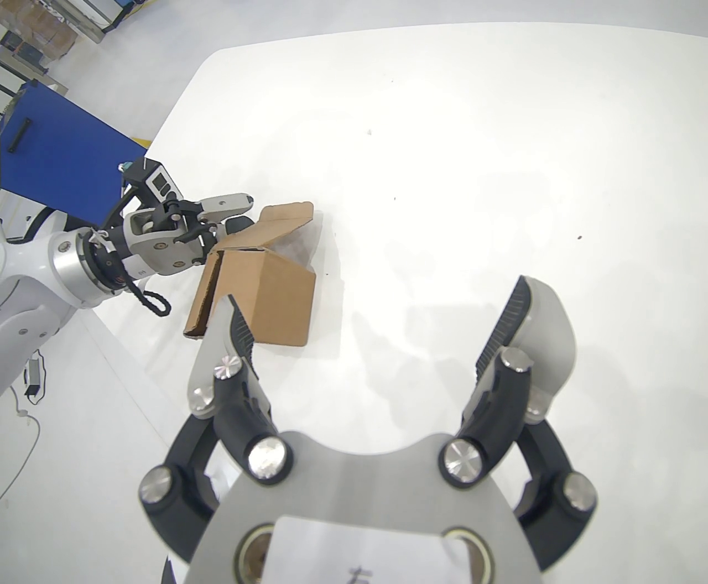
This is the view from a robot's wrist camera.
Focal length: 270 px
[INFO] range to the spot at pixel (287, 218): 29.9 cm
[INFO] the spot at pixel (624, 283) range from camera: 20.0 cm
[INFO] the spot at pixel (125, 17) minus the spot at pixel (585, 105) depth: 316.3 cm
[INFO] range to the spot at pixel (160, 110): 206.1 cm
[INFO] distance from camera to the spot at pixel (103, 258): 23.1 cm
